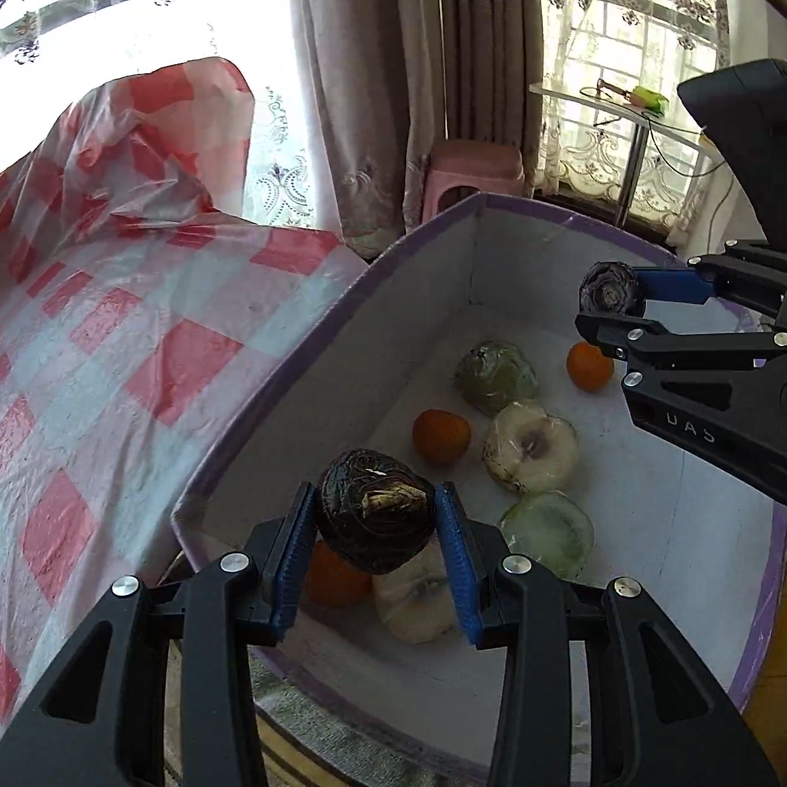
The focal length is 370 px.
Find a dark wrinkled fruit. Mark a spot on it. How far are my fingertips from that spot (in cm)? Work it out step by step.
Where the fingertips would meet: at (378, 499), depth ≈ 13.1 cm
Dark wrinkled fruit: at (375, 509), depth ≈ 10.5 cm
Ahead = object depth - fingertip depth = 10.5 - 13.1 = -2.6 cm
Right of the fingertips ≈ -0.1 cm
Down from the fingertips ≈ -0.4 cm
Total distance = sqrt(ahead^2 + right^2 + down^2) = sqrt((-2.6)^2 + (-0.1)^2 + (-0.4)^2) = 2.6 cm
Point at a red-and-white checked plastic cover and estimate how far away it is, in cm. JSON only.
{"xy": [85, 329], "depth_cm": 20.7}
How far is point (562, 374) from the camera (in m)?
0.285
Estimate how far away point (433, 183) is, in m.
0.933
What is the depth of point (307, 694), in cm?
8.6
